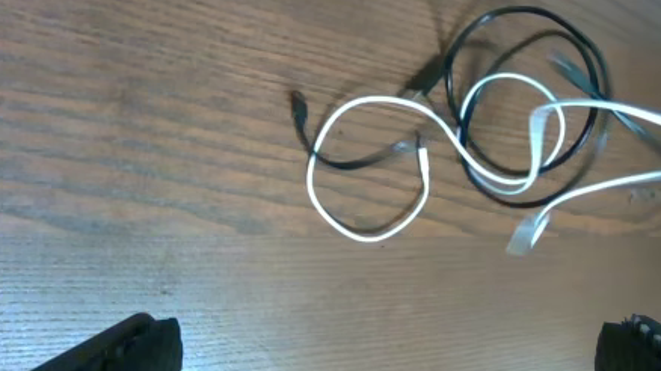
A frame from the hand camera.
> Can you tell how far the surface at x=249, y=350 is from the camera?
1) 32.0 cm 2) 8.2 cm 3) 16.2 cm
1) 32.0 cm
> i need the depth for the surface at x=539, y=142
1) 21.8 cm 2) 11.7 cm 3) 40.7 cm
3) 40.7 cm
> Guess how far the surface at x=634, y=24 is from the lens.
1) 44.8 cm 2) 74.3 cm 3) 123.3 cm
1) 44.8 cm
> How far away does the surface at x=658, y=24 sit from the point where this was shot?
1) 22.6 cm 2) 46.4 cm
2) 46.4 cm
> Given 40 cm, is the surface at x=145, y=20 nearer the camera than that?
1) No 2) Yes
2) Yes
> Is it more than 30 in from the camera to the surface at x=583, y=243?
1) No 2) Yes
1) No
